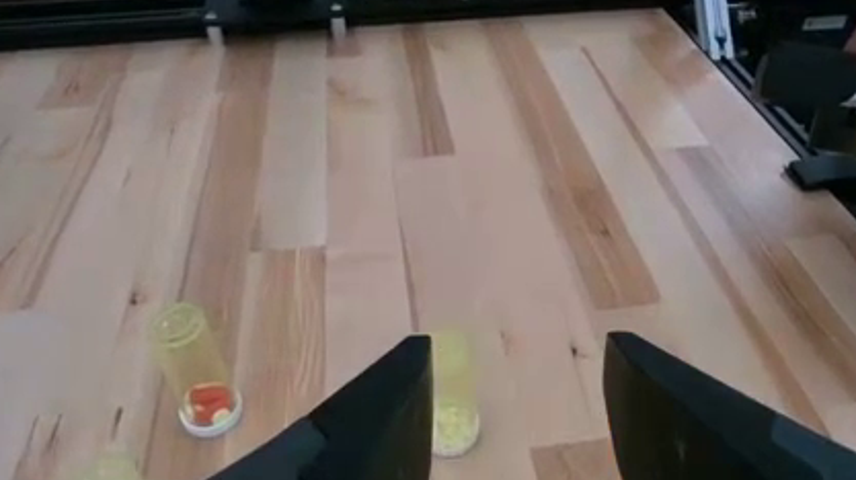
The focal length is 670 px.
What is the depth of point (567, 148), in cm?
45.7
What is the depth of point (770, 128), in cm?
47.7
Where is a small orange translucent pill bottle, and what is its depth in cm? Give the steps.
Location: (198, 374)
Edge pixels: (166, 382), (220, 358)
Apparent span = sqrt((220 - 166)^2 + (382 - 358)^2) = 59 px
True span: about 2.3 cm
Distance = focal length * true span / apparent span = 670 * 2.3 / 59 = 26.1 cm
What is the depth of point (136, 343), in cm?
32.9
